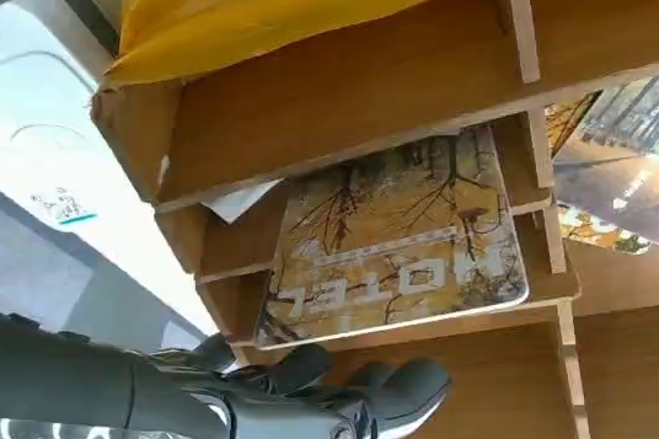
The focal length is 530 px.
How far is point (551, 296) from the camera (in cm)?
13.9
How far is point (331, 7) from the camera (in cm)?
12.0
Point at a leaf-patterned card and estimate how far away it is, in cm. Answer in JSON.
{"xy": [398, 251], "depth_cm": 11.4}
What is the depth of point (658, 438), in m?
0.17
